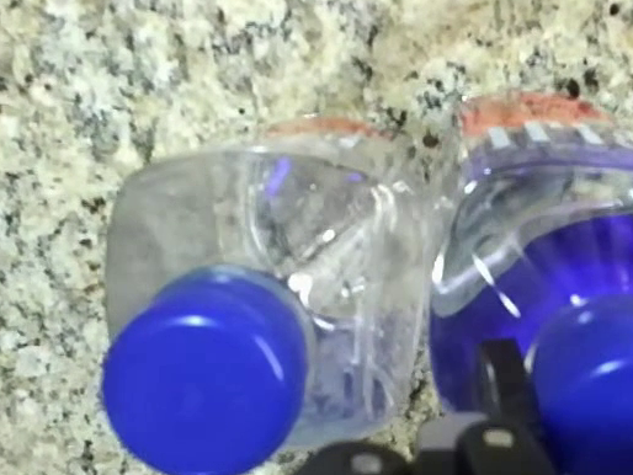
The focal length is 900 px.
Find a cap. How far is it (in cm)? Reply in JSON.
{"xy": [203, 367], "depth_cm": 13.1}
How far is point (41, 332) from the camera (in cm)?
32.0
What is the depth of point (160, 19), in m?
0.292
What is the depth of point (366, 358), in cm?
17.1
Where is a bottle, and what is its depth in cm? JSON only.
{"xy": [586, 266], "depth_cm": 16.4}
